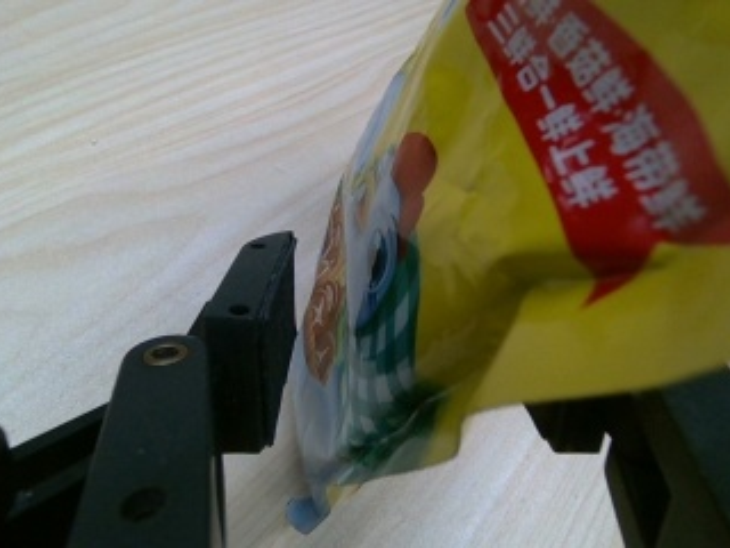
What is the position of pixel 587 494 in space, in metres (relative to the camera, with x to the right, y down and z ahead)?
(0.071, 0.071, 0.159)

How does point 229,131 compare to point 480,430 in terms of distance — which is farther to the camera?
point 229,131

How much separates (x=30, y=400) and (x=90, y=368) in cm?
1.5

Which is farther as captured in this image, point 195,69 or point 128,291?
point 195,69

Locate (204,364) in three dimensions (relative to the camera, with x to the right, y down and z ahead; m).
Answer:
(-0.023, 0.013, 0.070)

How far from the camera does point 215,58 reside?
220 mm

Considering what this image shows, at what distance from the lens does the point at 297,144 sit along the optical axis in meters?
0.206

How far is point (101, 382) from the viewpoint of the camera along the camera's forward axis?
133 mm

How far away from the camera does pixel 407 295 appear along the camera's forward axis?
0.070 meters

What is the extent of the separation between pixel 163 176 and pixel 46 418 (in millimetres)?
89

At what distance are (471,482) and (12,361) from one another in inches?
5.22

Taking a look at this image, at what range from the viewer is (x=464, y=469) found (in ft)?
0.495

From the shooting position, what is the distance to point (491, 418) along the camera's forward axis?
16.3 cm

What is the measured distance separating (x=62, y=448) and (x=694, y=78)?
82mm

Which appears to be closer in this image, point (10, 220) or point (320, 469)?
point (320, 469)

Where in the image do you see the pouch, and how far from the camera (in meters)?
(562, 206), 0.050 meters

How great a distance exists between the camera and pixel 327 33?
25.9 centimetres

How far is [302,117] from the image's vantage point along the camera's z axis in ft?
0.708
